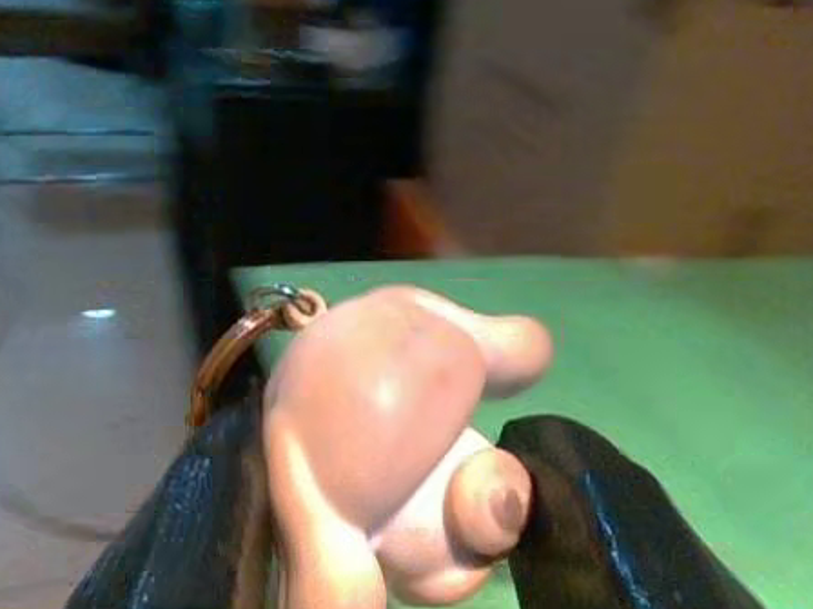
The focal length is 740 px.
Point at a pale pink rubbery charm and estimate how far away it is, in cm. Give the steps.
Pixel: (383, 461)
Edges: (267, 461), (530, 500)
Size in pixels = sqrt((530 - 267)^2 + (500 - 461)^2) = 266 px
True size ≈ 3.1 cm
Depth = focal length * true size / size in pixels = 740 * 3.1 / 266 = 8.6 cm
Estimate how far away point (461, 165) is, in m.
0.82
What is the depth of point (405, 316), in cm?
9.1
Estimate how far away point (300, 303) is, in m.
0.11
